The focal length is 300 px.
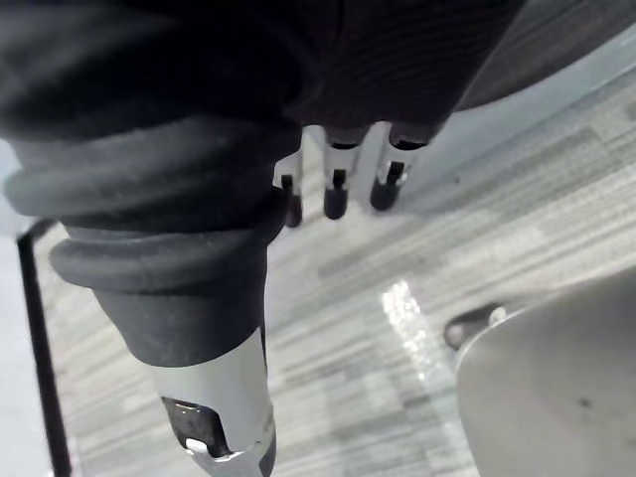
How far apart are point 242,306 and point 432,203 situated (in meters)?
0.57

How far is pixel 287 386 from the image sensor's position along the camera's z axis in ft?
2.18

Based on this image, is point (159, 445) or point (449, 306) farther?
point (159, 445)

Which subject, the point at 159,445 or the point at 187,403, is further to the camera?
the point at 159,445

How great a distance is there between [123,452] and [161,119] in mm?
1101

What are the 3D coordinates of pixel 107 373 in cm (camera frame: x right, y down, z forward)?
(-59.7, 35.7, 90.0)

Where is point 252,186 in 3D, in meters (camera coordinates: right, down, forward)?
(-0.010, -0.011, 0.051)

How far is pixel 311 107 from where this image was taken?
6.3 cm

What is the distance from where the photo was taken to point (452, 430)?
53.9 cm

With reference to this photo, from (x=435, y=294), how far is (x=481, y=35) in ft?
1.84

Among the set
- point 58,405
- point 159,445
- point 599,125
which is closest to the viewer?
point 599,125

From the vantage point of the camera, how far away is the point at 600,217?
1.559 ft

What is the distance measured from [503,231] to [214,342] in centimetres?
57.8

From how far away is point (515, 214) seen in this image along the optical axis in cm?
52.1

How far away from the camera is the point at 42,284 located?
1089mm

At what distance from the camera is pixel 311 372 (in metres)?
0.65

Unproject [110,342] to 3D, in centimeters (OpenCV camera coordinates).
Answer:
(-59.5, 26.9, 91.0)

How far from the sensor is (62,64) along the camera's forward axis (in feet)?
0.11

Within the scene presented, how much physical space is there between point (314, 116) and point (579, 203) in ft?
1.99

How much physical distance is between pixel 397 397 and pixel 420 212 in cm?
35.2

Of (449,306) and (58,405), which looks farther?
(58,405)

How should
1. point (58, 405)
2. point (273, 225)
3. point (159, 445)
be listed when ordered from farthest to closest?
point (58, 405) → point (159, 445) → point (273, 225)

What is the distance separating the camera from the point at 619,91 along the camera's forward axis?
475mm
